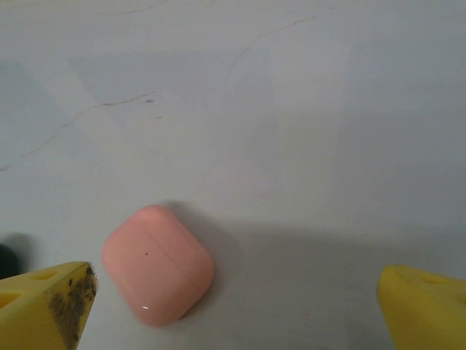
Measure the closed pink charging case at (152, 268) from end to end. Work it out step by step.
Real size ≈ 4.3 cm
Edge pixels: (123, 297), (190, 233)
Size in pixels = √((190 - 123)² + (297 - 233)²) = 93 px
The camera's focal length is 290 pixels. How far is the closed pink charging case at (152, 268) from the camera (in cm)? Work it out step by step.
Distance = focal length · real size / size in pixels = 290 · 4.3 / 93 = 13.4 cm
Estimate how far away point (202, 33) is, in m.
0.288
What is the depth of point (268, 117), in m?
0.204
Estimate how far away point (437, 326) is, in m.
0.068
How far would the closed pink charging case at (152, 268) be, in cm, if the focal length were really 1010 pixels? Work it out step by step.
Distance = focal length · real size / size in pixels = 1010 · 4.3 / 93 = 46.7 cm
